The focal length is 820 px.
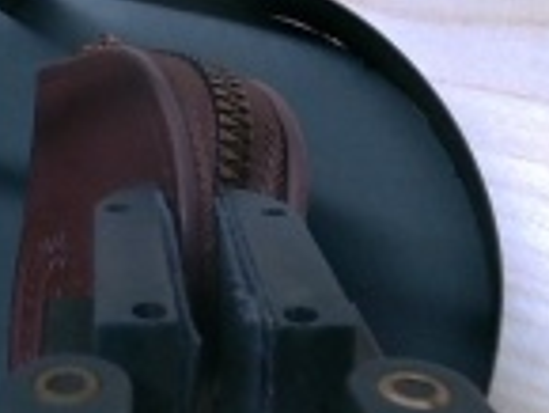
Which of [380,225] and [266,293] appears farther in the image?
[380,225]

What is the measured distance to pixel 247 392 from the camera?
0.275ft

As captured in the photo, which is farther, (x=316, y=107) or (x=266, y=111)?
(x=316, y=107)

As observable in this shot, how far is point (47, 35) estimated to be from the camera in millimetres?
217

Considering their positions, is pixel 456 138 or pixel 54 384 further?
pixel 456 138

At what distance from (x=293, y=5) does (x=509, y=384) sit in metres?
0.094

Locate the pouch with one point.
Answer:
(130,123)

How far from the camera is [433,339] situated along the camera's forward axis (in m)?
0.182

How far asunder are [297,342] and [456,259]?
0.359 feet

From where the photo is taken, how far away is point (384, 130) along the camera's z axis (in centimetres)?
19.0

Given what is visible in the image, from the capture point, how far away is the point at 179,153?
12.8cm

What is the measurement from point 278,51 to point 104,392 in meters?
0.140

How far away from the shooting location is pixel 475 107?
0.191 metres

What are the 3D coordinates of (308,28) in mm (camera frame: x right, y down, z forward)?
(7, -42, 198)

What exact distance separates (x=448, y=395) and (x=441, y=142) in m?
0.118

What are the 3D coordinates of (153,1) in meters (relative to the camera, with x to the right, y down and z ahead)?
(-0.031, -0.053, 0.210)

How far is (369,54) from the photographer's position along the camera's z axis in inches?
7.48

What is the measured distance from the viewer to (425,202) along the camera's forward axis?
0.187 metres
